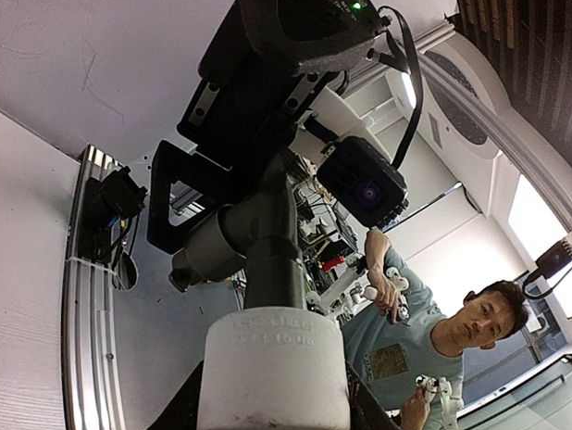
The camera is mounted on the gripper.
How far is point (528, 225) from me, looking through this camera, in centimeters? A rough figure will do.
313
Is the separation between point (350, 38) and the camera under 6 centimetres? Yes or no?
No
Along the viewing direction, how far away is point (268, 73), in centimeters? A rough figure will do.
16
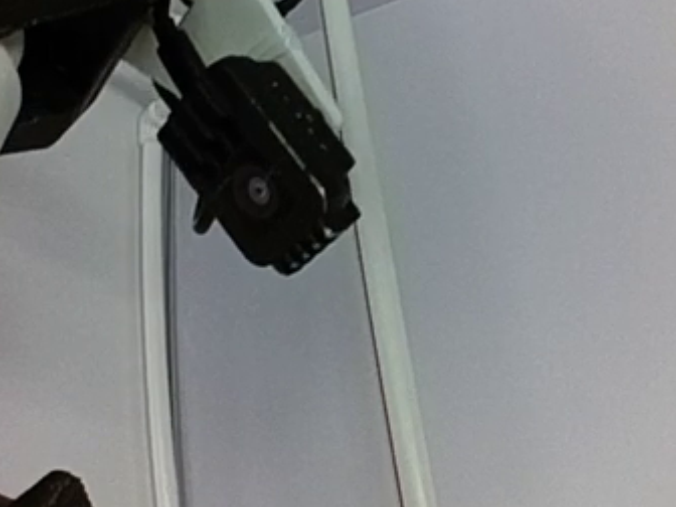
How far is point (232, 417) from me, looking through this camera, in centimeters? A rough figure will do.
78
Is the separation between point (409, 99) and the camera under 120 centimetres? Yes or no?
Yes
Along the viewing direction, how far away is point (425, 367), in centimeters? A rough figure will do.
72
